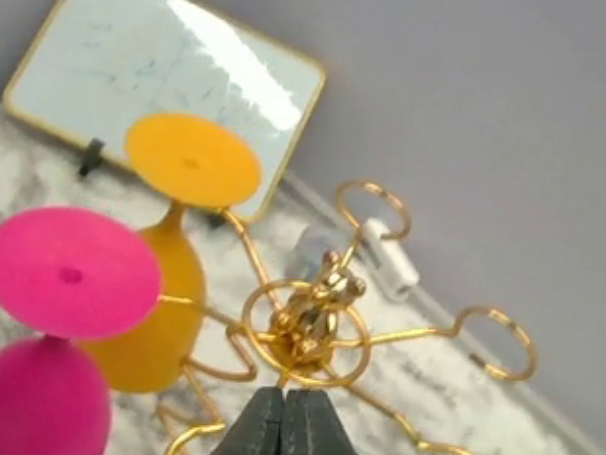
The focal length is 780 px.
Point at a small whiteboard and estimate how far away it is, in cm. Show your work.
Pixel: (126, 51)
Endpoints: (41, 28), (291, 151)
Size in the image = √((291 − 41)² + (151 − 28)²) = 279 px
Physical size ≈ 30.2 cm
Distance from the camera = focal length × physical size ÷ size in the image = 780 × 30.2 ÷ 279 = 84.4 cm
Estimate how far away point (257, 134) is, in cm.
86.1
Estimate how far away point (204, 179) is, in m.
0.414
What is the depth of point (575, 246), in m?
0.787
